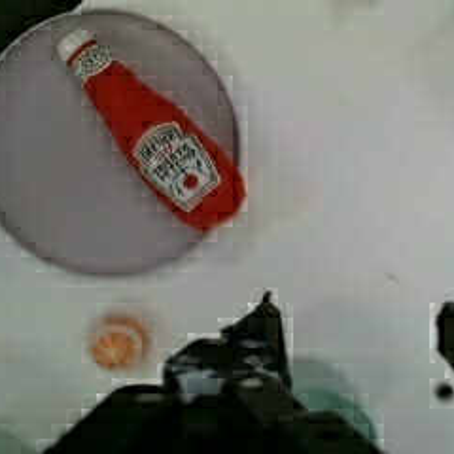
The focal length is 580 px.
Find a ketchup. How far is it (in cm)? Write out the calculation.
Position in the image: (156, 142)
Opposite edges: (60, 44), (231, 215)
Size in the image = sqrt((231 - 60)^2 + (215 - 44)^2) = 242 px
Actual size: about 20.5 cm
Distance from the camera = focal length * actual size / size in the image = 580 * 20.5 / 242 = 49.1 cm
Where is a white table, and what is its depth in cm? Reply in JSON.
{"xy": [407, 171], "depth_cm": 54.3}
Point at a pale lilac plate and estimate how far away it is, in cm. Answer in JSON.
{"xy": [46, 190], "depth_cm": 51.6}
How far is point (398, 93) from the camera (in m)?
0.537
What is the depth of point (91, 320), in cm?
53.3
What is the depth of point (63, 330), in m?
0.533
